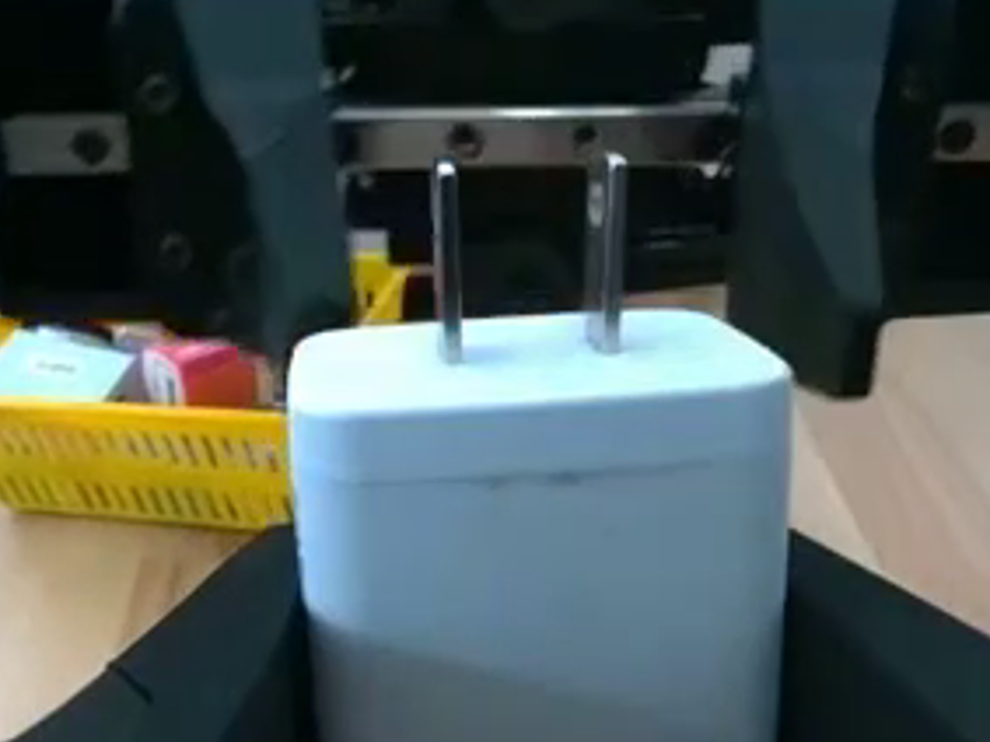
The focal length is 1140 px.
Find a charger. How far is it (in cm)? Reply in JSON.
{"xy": [536, 603], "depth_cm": 8.3}
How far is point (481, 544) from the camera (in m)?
0.082
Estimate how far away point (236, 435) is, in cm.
35.1
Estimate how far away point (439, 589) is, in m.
0.082
